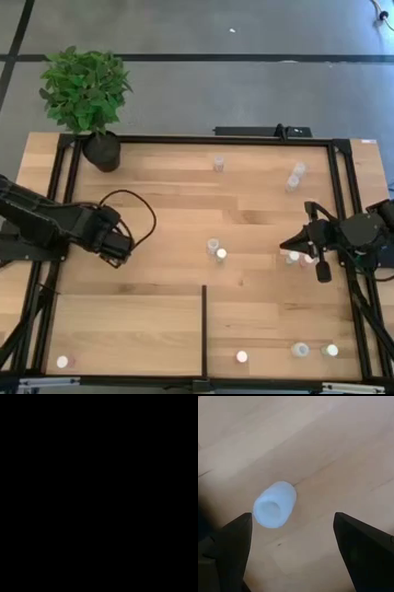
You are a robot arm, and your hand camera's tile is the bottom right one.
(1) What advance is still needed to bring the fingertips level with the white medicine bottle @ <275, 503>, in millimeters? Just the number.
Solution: 51
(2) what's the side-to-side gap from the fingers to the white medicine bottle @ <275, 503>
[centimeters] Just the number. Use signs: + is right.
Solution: -1.1
